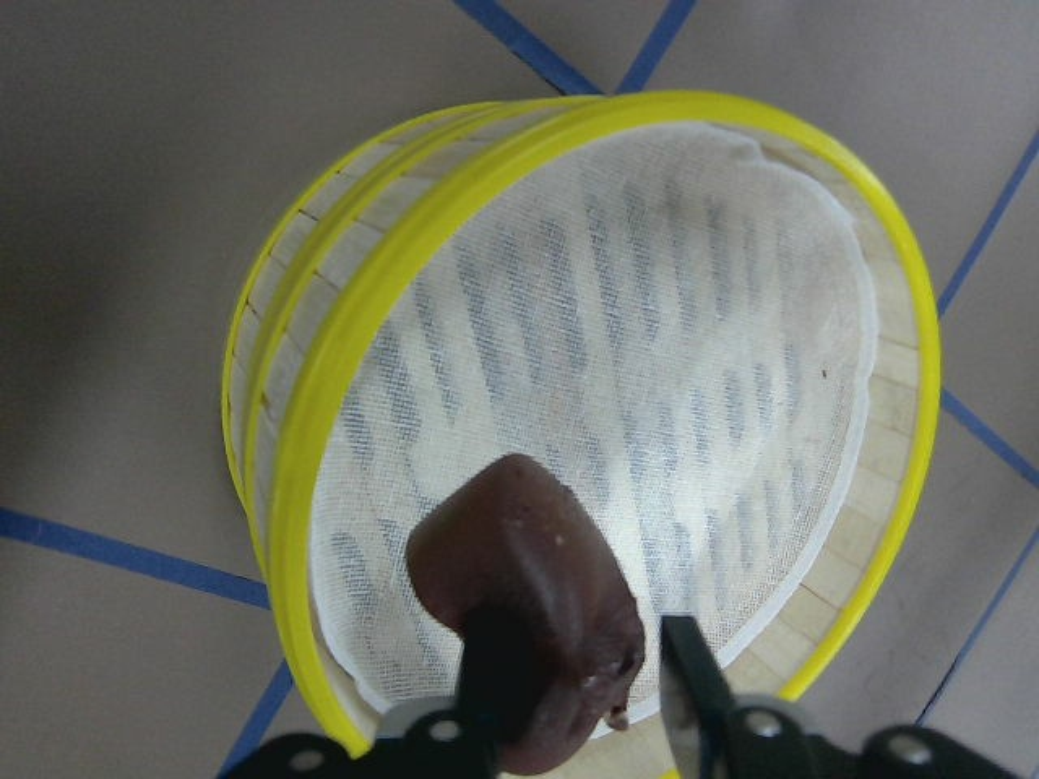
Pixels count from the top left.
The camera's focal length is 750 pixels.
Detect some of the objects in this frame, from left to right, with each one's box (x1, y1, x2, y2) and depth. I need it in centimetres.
1. yellow rimmed bamboo steamer: [222, 93, 940, 777]; 24.6 cm
2. white steamer cloth: [310, 122, 877, 719]; 24.3 cm

